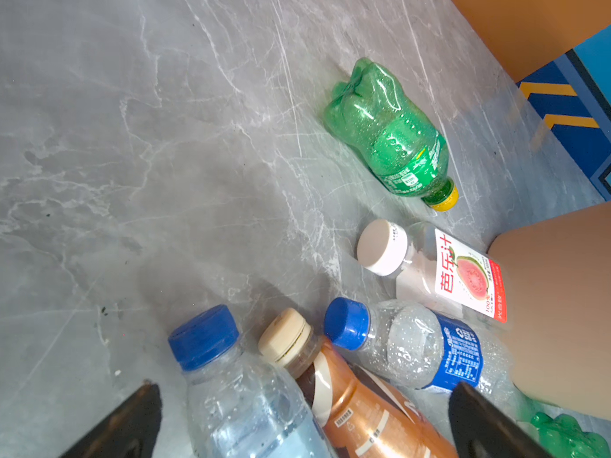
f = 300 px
If you crop this photo from the top edge downward, is the crushed green bottle at (371, 115) the last of the two to be cut away, compared with the white-capped guava juice bottle at (447, 277)?
no
If you slide a sheet of paper down over the printed photo from its top edge, which of the crushed green bottle at (371, 115) or the white-capped guava juice bottle at (447, 277) gets hidden first?
the crushed green bottle
